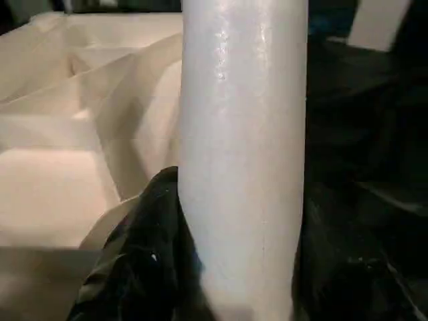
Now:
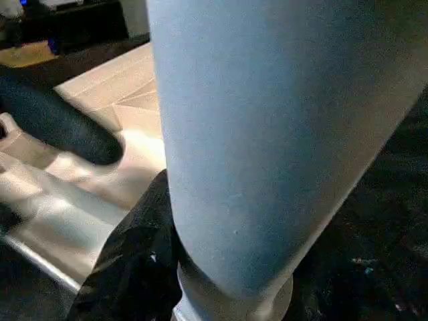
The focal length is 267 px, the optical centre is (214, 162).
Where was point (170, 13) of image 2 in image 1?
moved
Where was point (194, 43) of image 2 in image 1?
moved
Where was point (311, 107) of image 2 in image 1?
moved
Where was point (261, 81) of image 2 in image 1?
moved
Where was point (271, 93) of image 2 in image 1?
moved
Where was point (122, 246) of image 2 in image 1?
on the gripper
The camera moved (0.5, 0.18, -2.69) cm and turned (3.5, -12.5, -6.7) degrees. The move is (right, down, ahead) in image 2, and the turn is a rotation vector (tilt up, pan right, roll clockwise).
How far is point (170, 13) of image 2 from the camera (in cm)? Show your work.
Same point in image 1: it moved, so can't triangulate
Estimated depth ≈ 3.8 cm
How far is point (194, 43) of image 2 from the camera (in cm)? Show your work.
Same point in image 1: it moved, so can't triangulate
Estimated depth ≈ 3.8 cm
